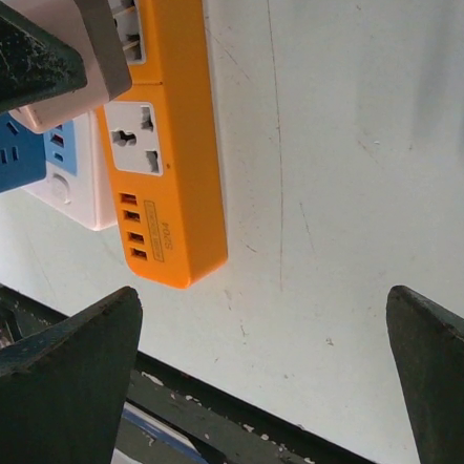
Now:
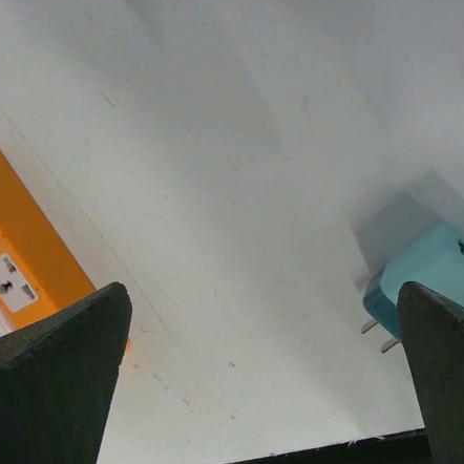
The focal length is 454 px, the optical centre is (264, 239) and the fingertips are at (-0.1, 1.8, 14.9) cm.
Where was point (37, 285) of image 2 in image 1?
[170, 161]
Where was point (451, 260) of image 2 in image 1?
out of view
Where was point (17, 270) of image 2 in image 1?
[154, 130]
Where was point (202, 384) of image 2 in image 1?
[276, 332]
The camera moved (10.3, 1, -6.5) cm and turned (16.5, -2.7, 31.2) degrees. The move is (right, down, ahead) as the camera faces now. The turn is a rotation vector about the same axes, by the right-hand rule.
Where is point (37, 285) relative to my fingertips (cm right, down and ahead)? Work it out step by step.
Same point in image 1: (170, 161)
Lens distortion: small
Corrected for the turn = (170, 161) rotated by (-16.5, 2.7, -31.2) degrees = (199, 341)
Shift in x = 199 - 37 = 162 px
Pixels from centre = 199 - 264 = -65 px
Depth = (focal length · move right - pixels from centre · move ahead) / shift = (454 · 10.3 - (-65) · (-6.5)) / 162 = (4676.2 - 422.5) / 162 = 4253.7 / 162 = 26.3 cm
Right of the camera ≈ -13.3 cm
Down from the camera ≈ 2.7 cm
Offset = (right, down, depth) - fingertips = (-13.3, 2.7, 26.3) - (-0.1, 1.8, 14.9) = (-13.2, 0.9, 11.4) cm
Is that point where the fingertips would close? no
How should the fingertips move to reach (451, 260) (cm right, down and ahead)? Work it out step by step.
Same point in image 1: out of view, so can't triangulate
Depth by eye ≈ 16.9 cm
Right of the camera = (x - centre x) · depth / focal length = (451 - 264) · 16.9 / 454 = 7.0 cm
Down from the camera = (y - centre y) · depth / focal length = (260 - 239) · 16.9 / 454 = 0.8 cm
Offset = (right, down, depth) - fingertips = (7.0, 0.8, 16.9) - (-0.1, 1.8, 14.9) = (7.1, -1.0, 2.0) cm
Is that point where the fingertips would close? no
